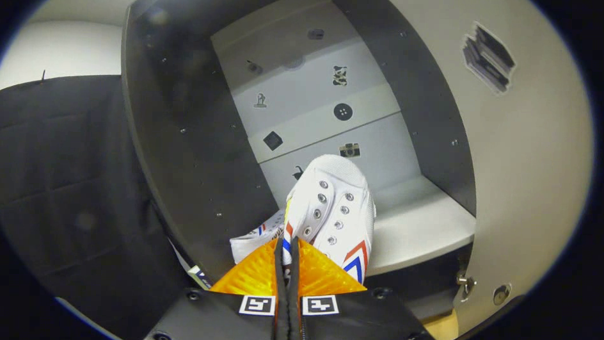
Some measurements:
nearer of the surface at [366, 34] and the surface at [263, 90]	The surface at [366, 34].
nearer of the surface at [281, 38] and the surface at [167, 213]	The surface at [167, 213].
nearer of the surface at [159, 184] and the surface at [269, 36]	The surface at [159, 184].
